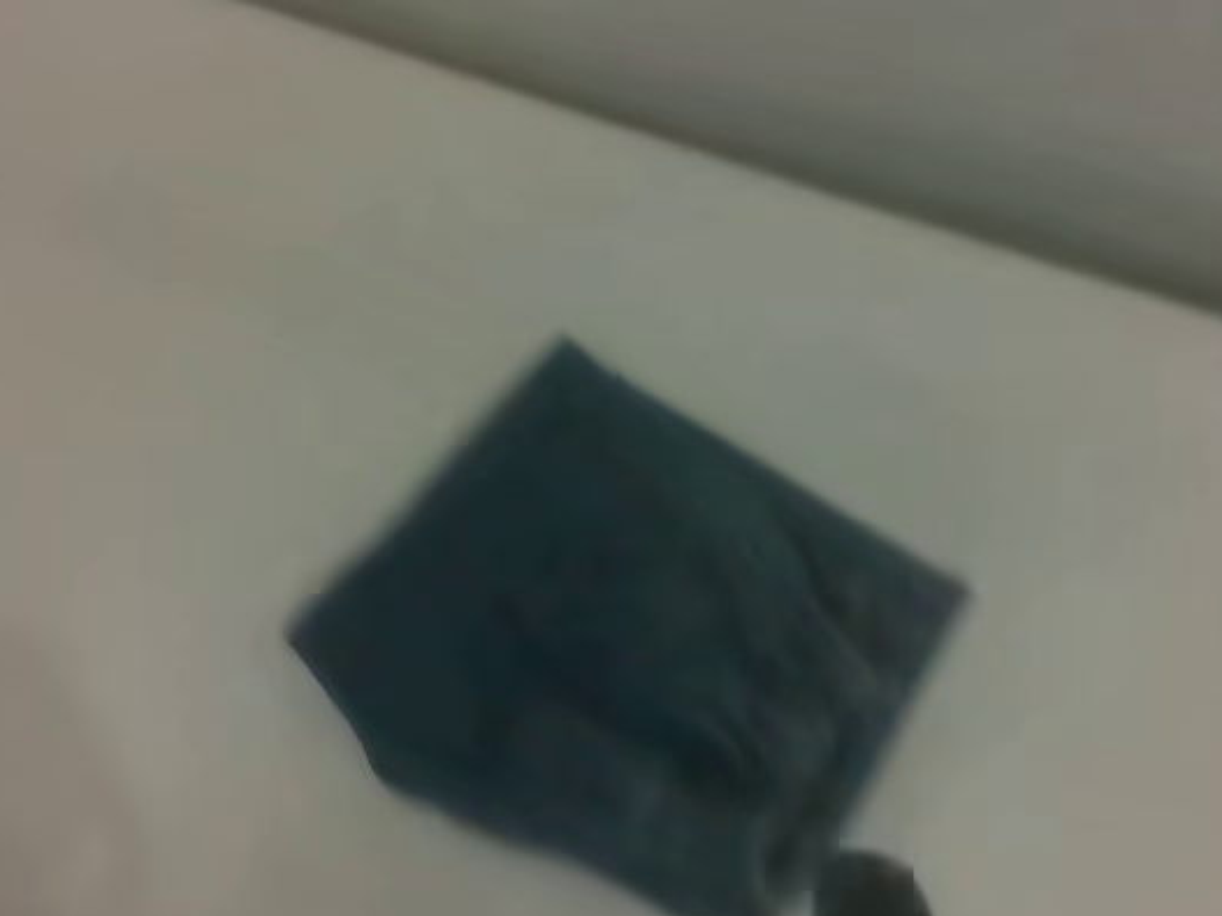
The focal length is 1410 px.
is the denim located at column 620, row 648 thinner than 60 cm across
(Y/N) Y.
the depth at the denim located at column 620, row 648 in centimeters? Use a full sentence. The estimated depth of the denim located at column 620, row 648 from the camera is 65.6 cm.
